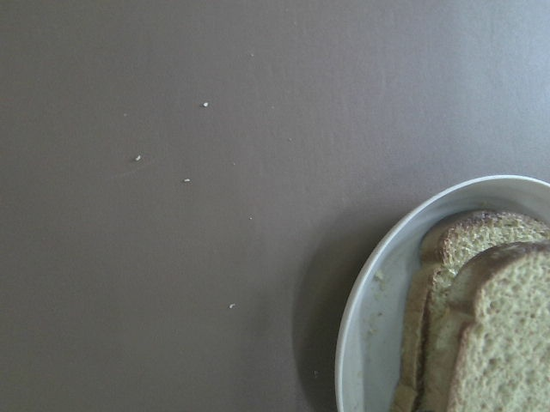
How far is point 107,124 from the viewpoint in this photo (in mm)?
184

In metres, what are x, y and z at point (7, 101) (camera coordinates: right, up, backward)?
(-0.116, 0.046, -0.172)

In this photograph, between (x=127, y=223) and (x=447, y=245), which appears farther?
(x=447, y=245)

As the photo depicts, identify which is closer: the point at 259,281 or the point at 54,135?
the point at 54,135

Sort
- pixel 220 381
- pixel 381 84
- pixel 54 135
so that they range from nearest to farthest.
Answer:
pixel 54 135 < pixel 220 381 < pixel 381 84

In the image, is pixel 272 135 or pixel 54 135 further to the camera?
pixel 272 135

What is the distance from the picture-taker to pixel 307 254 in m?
0.213

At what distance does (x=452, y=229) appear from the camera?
0.706 feet

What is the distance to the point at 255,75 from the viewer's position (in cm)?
20.3

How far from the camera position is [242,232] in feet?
0.666

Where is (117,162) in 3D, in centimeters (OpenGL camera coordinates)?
(-7.3, 2.1, -18.5)

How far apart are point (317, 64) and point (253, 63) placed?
3.5 centimetres

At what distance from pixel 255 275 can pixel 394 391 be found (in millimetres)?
100

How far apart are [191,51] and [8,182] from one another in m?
0.102

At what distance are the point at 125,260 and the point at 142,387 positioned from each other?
0.062 meters

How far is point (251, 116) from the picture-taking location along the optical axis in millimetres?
203

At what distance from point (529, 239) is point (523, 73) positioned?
0.107 meters

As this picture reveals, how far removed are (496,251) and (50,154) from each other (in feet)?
0.689

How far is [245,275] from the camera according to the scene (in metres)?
0.204

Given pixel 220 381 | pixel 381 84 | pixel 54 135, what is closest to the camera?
pixel 54 135

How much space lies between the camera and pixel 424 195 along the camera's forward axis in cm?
23.3

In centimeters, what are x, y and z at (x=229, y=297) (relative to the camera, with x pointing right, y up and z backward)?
(-2.3, -4.5, -20.2)

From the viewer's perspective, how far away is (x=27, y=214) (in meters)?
0.175
